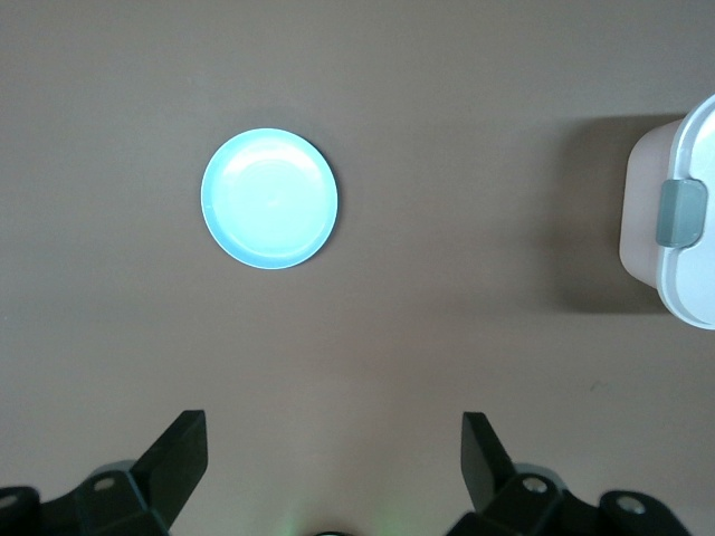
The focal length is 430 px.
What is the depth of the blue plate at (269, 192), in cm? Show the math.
Actual size ≈ 18.5 cm
Edge pixels: (269, 128), (269, 268)
Size in the image = 268 − 128 = 140 px
Distance from the camera = focal length × actual size ÷ size in the image = 430 × 18.5 ÷ 140 = 56.8 cm
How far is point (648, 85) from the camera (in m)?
0.532
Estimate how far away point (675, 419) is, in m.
0.615
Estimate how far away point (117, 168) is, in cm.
59.7
